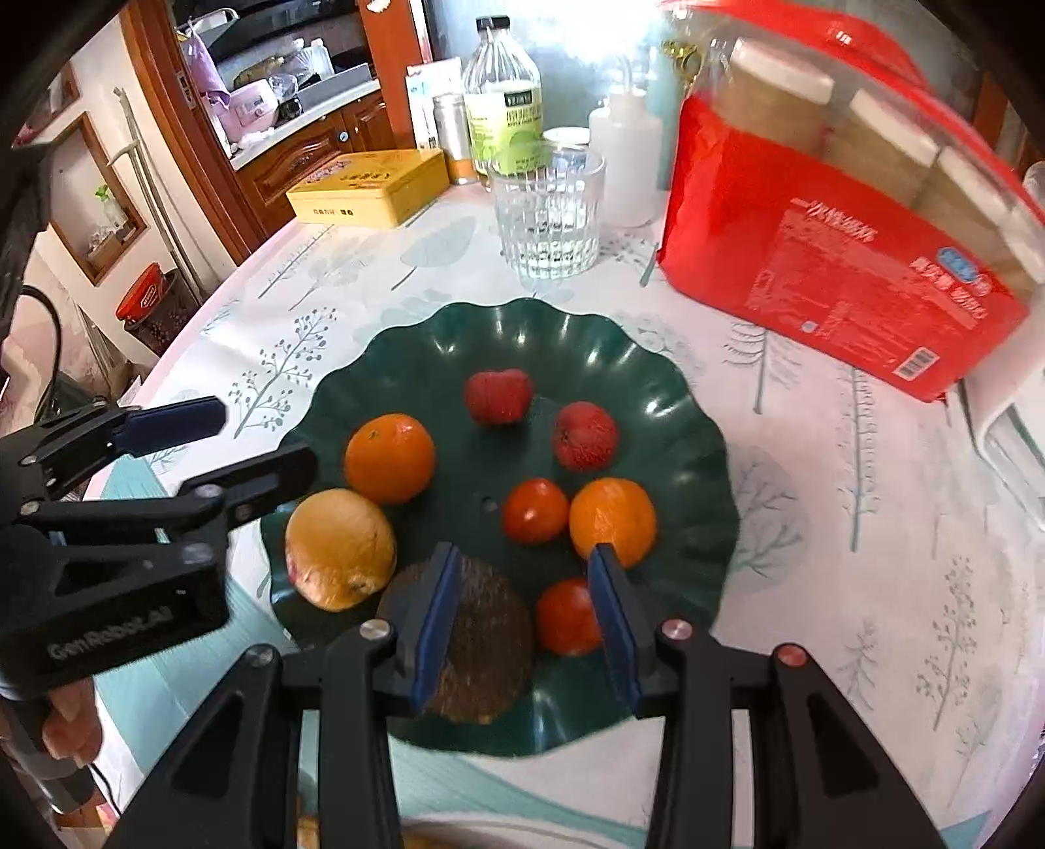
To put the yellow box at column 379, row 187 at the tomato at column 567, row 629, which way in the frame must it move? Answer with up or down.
down

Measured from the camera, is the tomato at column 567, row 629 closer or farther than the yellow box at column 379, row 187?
closer

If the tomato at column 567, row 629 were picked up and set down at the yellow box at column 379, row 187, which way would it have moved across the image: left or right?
left

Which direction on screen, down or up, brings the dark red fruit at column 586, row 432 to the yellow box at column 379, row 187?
up

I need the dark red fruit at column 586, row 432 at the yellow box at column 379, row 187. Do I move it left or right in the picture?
left

